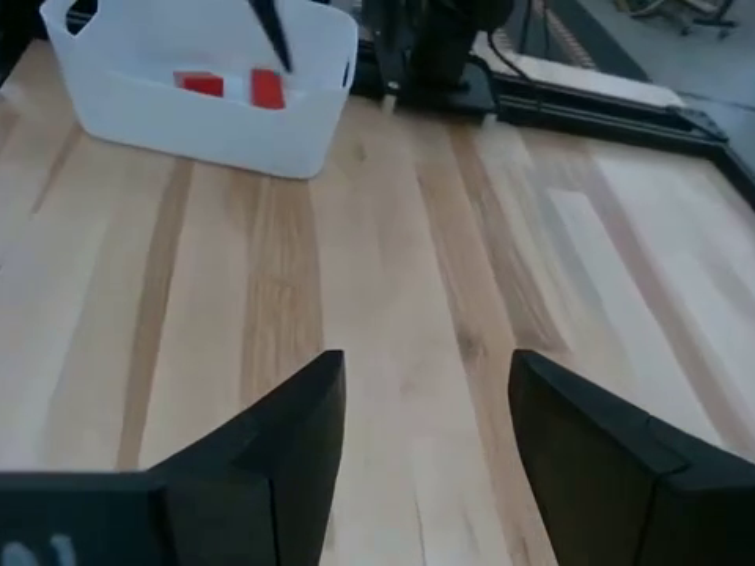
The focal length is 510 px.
Want the white bin near (148, 38) farther from the image centre? Push it from which side, left or right? Right
Relative to the gripper, which way, left or right in the camera view, is the red block near (268, 87)'s sideways misalignment? Left
